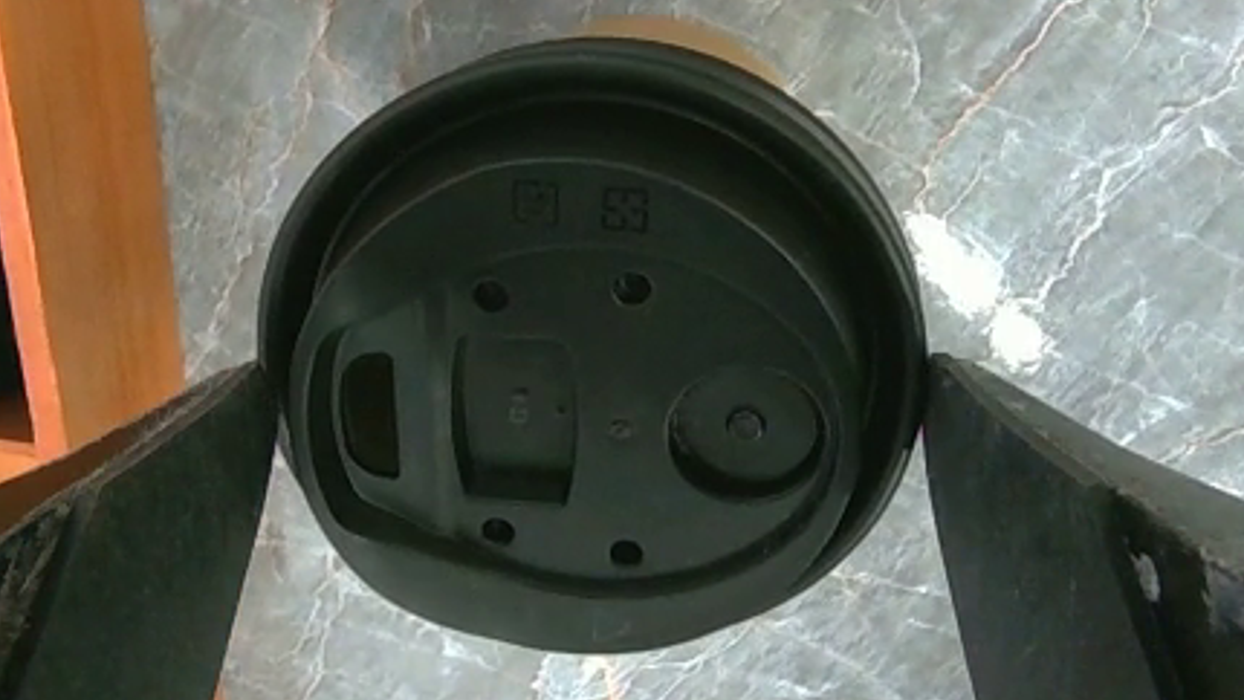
Please work out how wide the black lid is. Answer in mm. Answer in JSON. -> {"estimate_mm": 80}
How far from the camera would you say the black lid is? Answer in mm. Answer in JSON. -> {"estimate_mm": 131}
